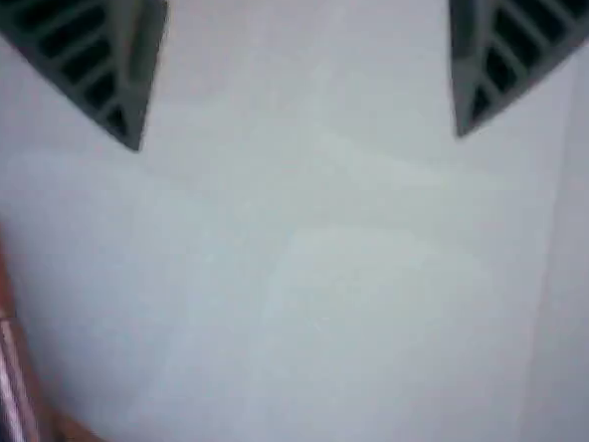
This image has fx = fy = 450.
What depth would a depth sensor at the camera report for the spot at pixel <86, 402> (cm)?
22.6
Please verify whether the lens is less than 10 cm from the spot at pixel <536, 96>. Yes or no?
No
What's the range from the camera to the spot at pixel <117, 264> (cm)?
21.4
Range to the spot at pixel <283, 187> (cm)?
21.0
